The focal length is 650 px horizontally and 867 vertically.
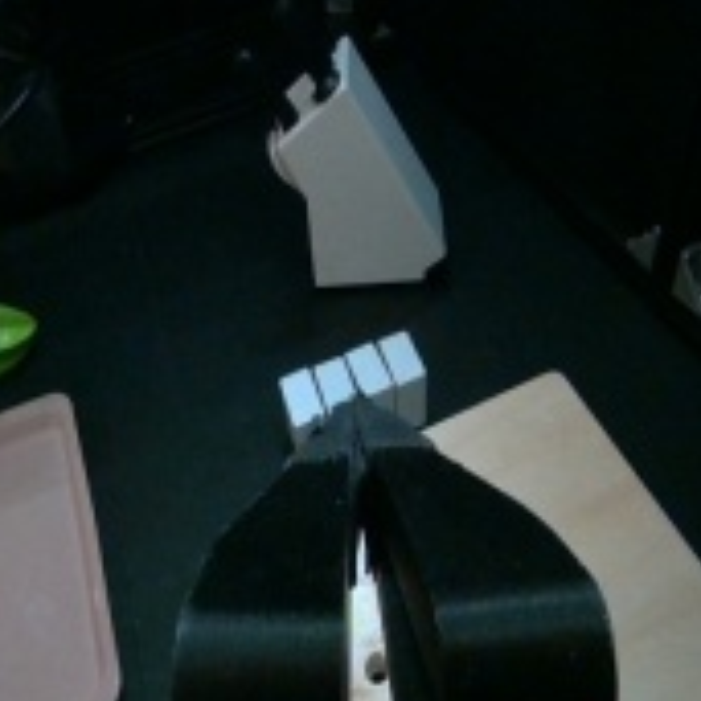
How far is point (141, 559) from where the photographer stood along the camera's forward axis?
1.461 ft

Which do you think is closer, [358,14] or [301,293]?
[301,293]

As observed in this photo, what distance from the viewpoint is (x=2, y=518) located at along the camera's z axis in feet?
1.53

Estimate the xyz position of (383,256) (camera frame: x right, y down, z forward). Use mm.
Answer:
(29, -64, 589)

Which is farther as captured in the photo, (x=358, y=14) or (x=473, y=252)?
(x=358, y=14)

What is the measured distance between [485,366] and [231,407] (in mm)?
213

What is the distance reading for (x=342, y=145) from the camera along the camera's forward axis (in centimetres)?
53.4

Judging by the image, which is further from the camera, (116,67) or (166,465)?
(116,67)

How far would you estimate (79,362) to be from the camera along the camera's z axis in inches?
22.41

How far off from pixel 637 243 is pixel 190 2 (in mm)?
572

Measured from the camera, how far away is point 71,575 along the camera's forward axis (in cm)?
43.5

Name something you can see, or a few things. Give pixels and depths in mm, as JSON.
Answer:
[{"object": "white block", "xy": [399, 366], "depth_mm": 472}]

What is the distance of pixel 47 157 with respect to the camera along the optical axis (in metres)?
0.68

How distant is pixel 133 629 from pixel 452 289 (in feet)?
1.16

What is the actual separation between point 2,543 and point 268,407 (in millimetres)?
210

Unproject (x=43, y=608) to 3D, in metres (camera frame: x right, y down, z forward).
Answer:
(-0.206, 0.130, 0.421)

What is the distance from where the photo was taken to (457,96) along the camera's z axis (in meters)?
0.80

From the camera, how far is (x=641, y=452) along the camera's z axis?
1.600 ft
